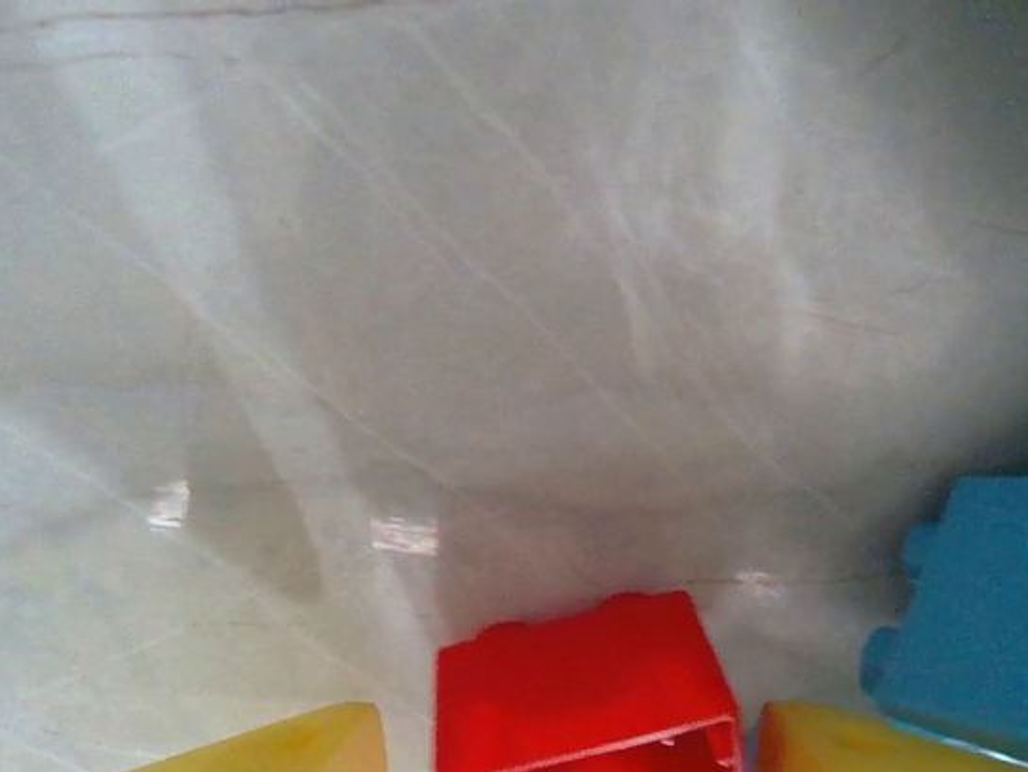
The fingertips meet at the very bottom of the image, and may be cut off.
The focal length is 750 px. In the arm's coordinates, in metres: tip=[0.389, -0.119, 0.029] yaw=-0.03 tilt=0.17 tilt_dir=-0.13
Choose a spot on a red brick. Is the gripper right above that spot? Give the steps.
Red brick: at (595, 750)
Spot straight below the gripper: (571, 741)
Error right in the image ≈ 0.000 m
Error up in the image ≈ 0.014 m
Image right, in the arm's axes = (cos(yaw), sin(yaw)) = (cos(-0.03), sin(-0.03)) = (1.000, -0.030)
Image up, in the arm's axes = (-sin(yaw), cos(yaw)) = (0.030, 1.000)
Move = error right × image right + error up × image up = 0.000 × (1.000, -0.030) + 0.014 × (0.030, 1.000) = (0.000, 0.014) m
New position = tip + move = (0.389, -0.119) + (0.000, 0.014) = (0.389, -0.105) m
Length of the move = √(0.000² + 0.014²) = 0.014 m
Lined up (within 0.02 m)? 0.014 < 0.02, so yes
